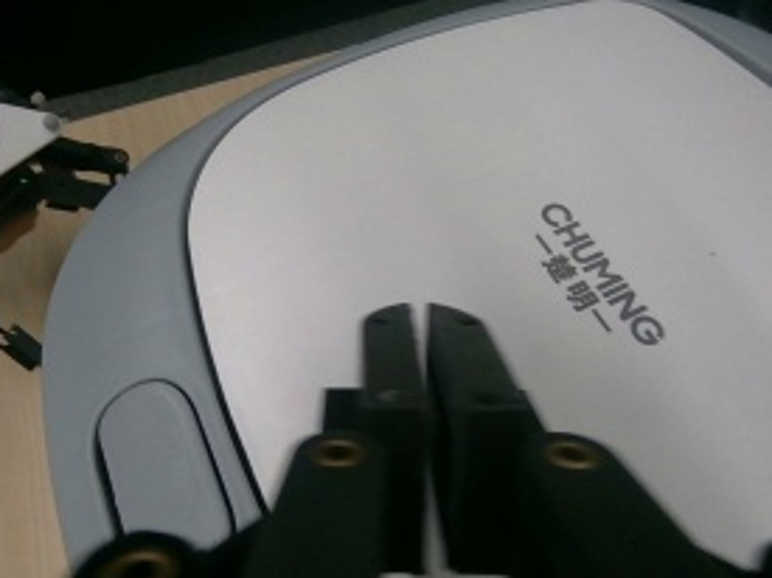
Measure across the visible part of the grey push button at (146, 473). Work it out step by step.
True span ≈ 2.1 cm
Edge pixels: (107, 487), (208, 452)
Span in the image = sqrt((208 - 107)^2 + (487 - 452)^2) = 107 px
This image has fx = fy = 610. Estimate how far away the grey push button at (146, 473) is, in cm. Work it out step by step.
Distance = focal length * true span / span in the image = 610 * 2.1 / 107 = 12.0 cm
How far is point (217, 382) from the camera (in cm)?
11.3
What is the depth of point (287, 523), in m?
0.06
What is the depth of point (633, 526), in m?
0.06
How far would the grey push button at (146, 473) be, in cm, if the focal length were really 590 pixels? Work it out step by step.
Distance = focal length * true span / span in the image = 590 * 2.1 / 107 = 11.6 cm
